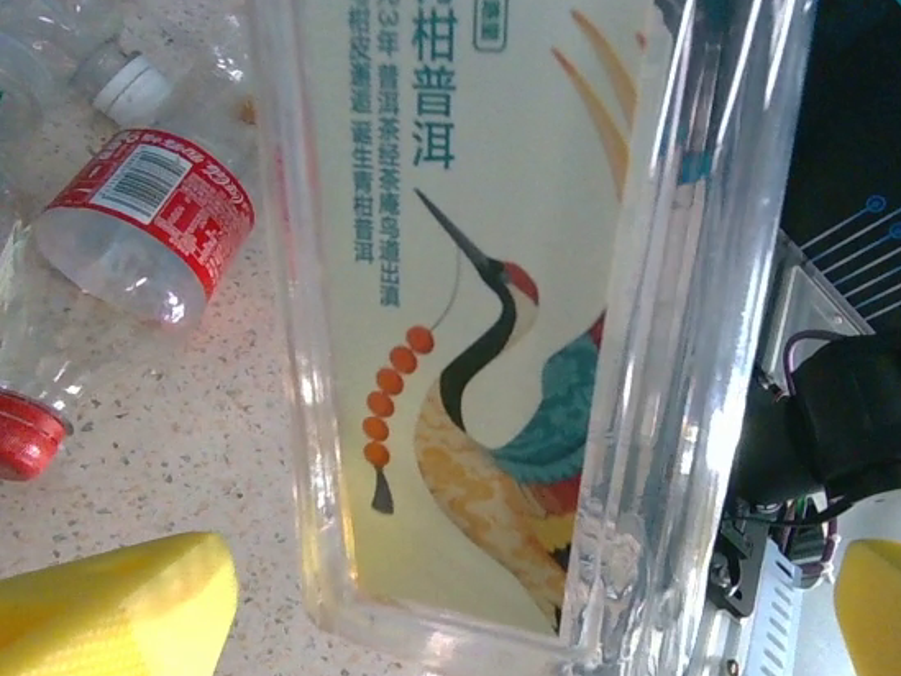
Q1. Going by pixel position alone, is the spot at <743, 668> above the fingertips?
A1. No.

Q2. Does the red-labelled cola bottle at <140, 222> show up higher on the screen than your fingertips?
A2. Yes.

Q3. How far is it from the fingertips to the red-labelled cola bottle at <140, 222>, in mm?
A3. 198 millimeters.

